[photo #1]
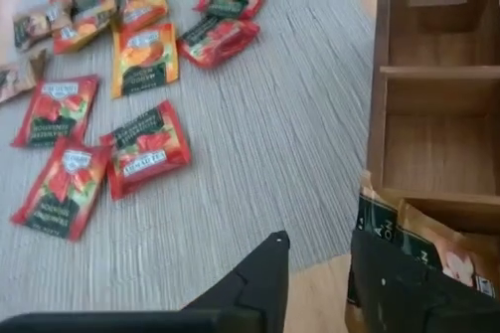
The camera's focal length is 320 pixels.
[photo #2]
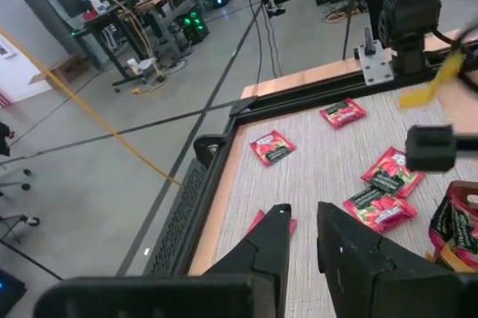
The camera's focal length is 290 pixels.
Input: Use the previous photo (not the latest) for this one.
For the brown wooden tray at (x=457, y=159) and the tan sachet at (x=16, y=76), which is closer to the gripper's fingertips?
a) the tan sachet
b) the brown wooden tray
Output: b
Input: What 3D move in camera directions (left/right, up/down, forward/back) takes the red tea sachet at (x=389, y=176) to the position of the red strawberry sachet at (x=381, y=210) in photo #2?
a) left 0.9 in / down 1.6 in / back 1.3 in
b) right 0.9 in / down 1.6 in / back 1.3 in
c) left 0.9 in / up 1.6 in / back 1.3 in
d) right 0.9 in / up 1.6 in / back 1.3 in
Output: a
